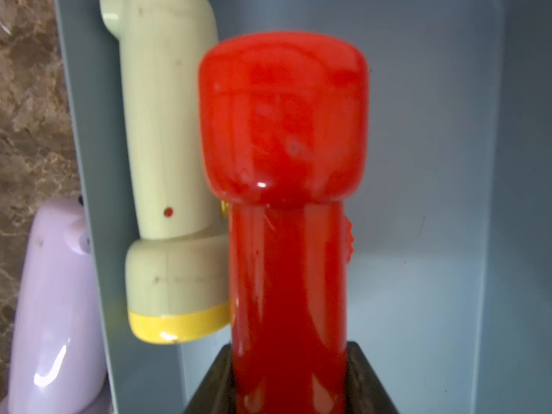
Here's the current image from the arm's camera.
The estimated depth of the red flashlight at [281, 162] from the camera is 2.3 inches.
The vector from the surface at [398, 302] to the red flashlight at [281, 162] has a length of 4.5 inches.
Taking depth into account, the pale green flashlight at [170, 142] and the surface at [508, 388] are 7.1 inches apart.
